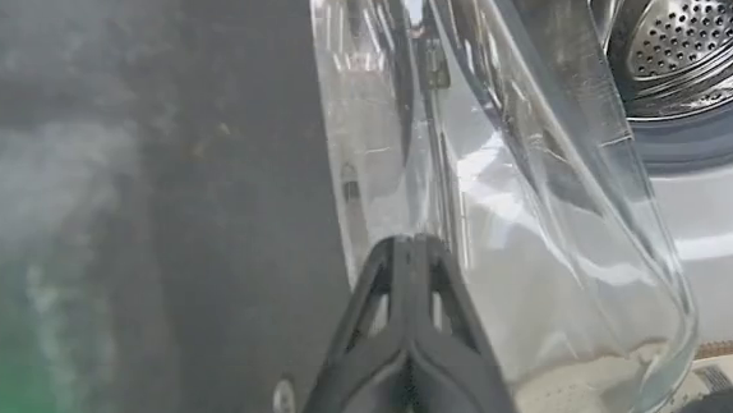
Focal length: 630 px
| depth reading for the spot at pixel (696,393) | 52.9 cm |
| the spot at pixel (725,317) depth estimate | 55.1 cm |
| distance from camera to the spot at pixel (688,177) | 51.1 cm |
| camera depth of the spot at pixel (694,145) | 50.0 cm |
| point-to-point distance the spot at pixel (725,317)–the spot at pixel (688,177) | 14.7 cm |
